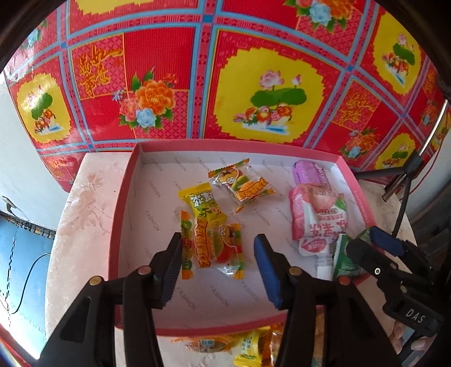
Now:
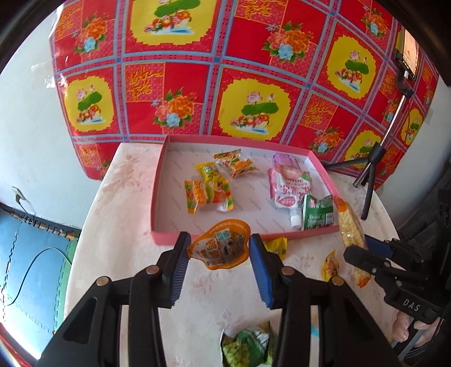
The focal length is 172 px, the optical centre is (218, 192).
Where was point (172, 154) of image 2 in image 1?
[148, 169]
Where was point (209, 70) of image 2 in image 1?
[195, 36]
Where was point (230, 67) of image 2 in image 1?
[231, 30]
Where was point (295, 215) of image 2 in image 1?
[324, 266]
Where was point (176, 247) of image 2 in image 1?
on the gripper
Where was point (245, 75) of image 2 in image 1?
[257, 43]
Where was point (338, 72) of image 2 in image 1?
[385, 56]
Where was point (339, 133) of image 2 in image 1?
[376, 135]
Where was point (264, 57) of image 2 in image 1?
[288, 17]
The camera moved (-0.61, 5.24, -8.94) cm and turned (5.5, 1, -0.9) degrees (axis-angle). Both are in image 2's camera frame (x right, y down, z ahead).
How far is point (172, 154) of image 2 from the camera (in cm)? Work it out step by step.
Match in image 1: (148, 169)
Lens distortion: small
Corrected for the turn = (148, 169) rotated by (-5.5, -1, 0.9) degrees = (145, 184)
Disparity in y = 184 - 154 = 30 px
Pixels from centre = 184 - 192 = -8 px
Depth = (focal length * move down - pixels from centre * move ahead) / disparity = (172 * 5.24 - (-8) * (-8.94)) / 30 = (901.28 - 71.52) / 30 = 829.76 / 30 = 27.7 cm
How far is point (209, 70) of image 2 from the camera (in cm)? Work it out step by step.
Match in image 1: (195, 36)
Lens distortion: too large to triangulate
Depth by eye ≈ 19.8 cm
